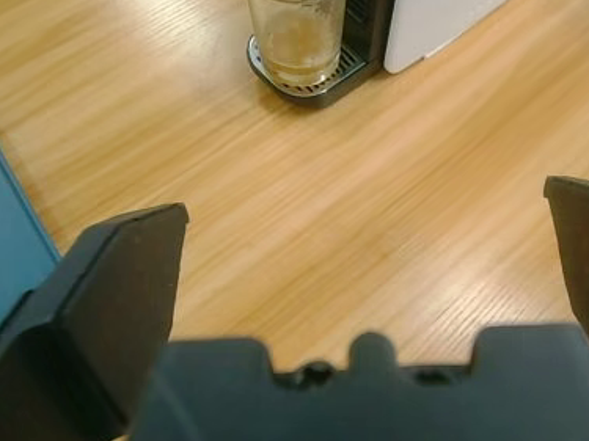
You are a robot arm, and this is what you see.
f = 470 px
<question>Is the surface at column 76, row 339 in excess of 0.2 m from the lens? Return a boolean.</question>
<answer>false</answer>
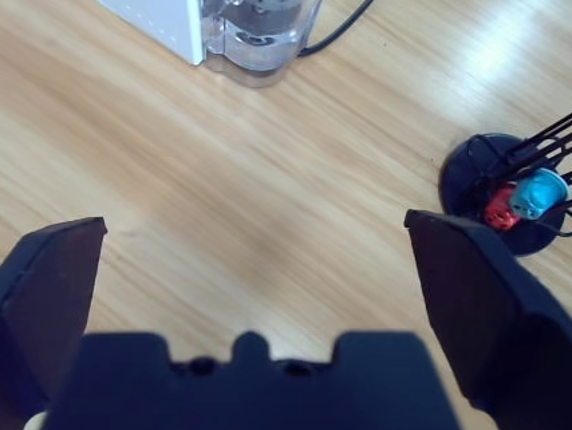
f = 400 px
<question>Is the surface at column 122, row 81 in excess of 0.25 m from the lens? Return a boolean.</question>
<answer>true</answer>
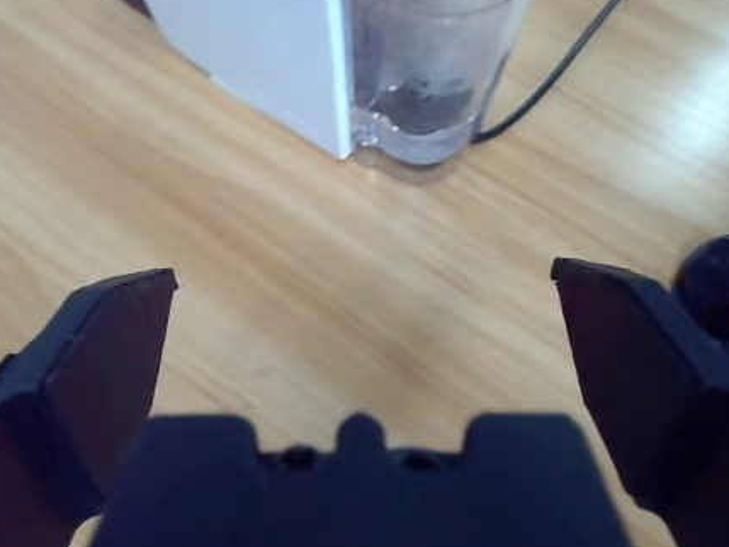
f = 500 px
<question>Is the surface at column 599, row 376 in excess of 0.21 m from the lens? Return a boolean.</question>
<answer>false</answer>
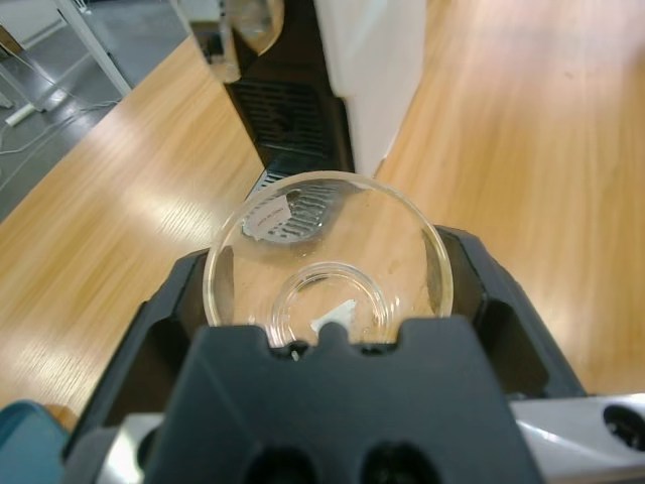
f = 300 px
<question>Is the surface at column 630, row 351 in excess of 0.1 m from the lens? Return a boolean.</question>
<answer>true</answer>
